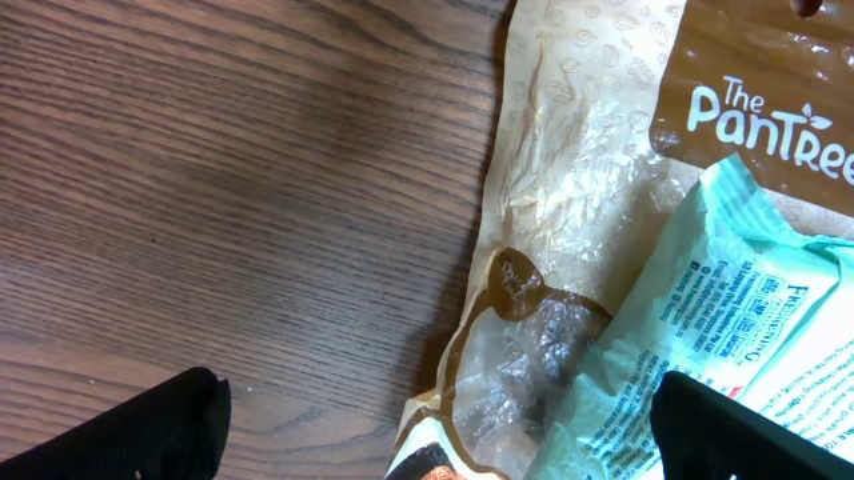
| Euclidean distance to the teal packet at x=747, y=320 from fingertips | 0.072 m |
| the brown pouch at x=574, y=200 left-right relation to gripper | right |
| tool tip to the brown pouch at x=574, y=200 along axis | 0.043 m |
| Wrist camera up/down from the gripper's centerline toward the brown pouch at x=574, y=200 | up |
